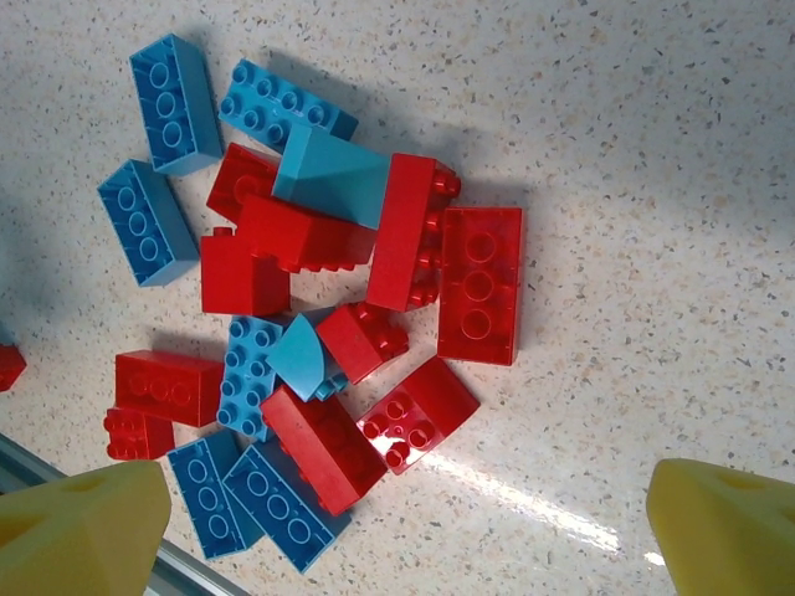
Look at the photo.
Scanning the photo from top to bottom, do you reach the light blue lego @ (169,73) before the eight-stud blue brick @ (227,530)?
yes
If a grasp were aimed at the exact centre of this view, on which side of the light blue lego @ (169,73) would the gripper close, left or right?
right
